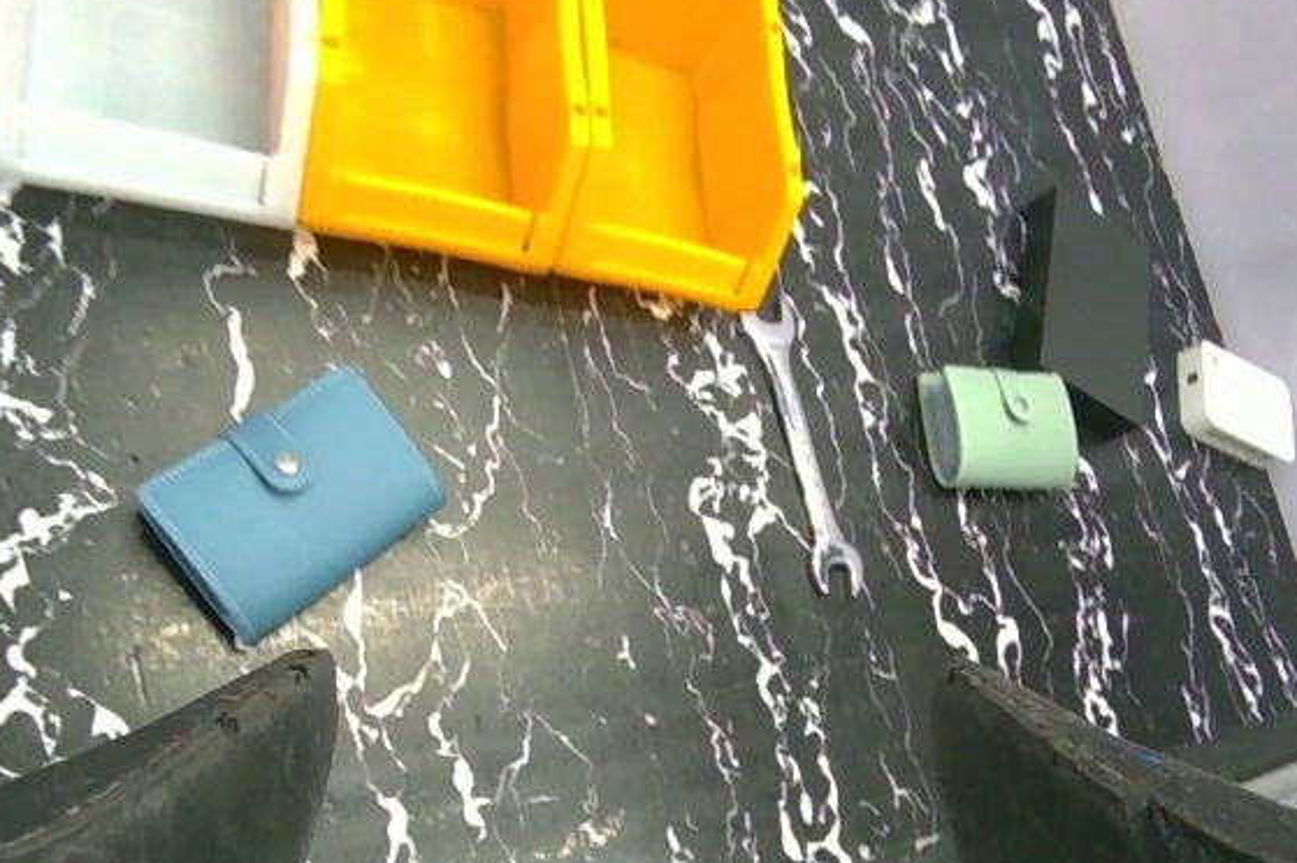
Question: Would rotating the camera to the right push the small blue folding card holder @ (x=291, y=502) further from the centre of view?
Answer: yes

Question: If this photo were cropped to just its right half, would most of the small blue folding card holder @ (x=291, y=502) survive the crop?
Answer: no

